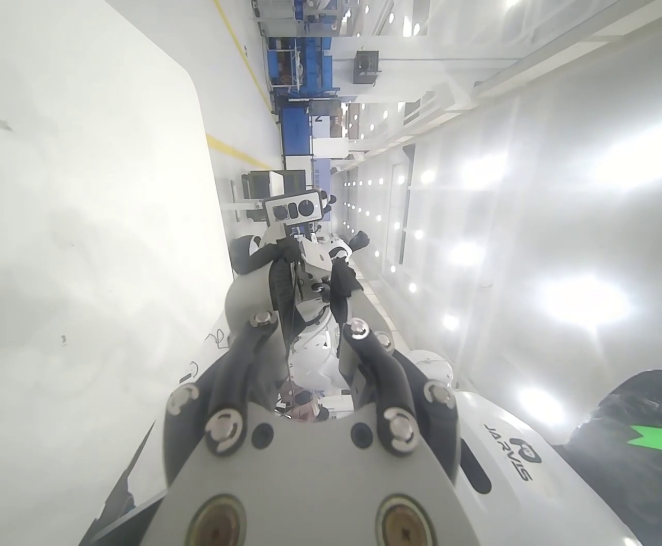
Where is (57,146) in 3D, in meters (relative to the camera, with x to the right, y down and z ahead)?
(-0.288, -0.137, 0.254)

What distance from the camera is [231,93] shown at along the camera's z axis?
2.69 meters

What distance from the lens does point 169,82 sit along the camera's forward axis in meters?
0.47

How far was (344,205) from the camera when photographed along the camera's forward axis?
668.5 centimetres

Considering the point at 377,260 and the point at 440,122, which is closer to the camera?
the point at 440,122

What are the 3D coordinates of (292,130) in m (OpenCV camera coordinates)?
(-0.623, -3.463, 5.650)

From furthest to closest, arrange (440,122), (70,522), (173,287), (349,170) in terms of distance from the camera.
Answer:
(349,170), (440,122), (173,287), (70,522)

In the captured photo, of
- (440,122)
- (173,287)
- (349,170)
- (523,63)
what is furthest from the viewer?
(349,170)

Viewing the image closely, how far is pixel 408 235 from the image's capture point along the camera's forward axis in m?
6.34

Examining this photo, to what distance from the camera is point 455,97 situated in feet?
15.18

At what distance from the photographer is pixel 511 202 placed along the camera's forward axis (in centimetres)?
384.1

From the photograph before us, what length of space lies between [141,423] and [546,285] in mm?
4753

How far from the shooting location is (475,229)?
4.46 meters

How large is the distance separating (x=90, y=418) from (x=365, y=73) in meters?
6.32

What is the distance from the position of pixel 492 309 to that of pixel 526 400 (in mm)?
1501

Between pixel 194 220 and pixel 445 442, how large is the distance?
0.61 meters

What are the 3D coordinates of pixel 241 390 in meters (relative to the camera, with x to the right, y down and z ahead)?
(-0.023, 0.036, 0.069)

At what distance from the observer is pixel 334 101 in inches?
216.13

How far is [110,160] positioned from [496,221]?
202.75 inches

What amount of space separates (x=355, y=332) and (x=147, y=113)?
529 millimetres

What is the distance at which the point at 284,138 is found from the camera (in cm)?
567.0

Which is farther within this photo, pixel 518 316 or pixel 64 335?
pixel 518 316
